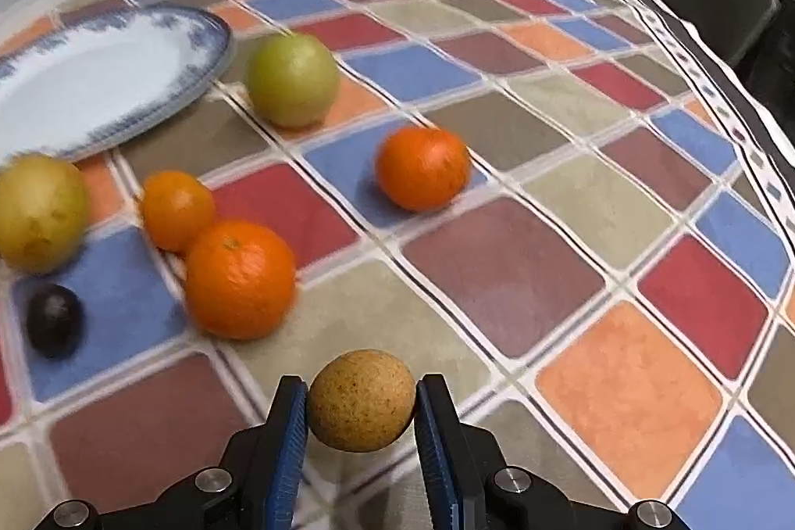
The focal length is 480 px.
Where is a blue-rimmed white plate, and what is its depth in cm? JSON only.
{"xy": [95, 84], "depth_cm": 27.1}
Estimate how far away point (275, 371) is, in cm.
15.7
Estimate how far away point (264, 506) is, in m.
0.07
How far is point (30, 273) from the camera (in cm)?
16.0
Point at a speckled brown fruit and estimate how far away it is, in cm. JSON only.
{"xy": [360, 408], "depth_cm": 10.2}
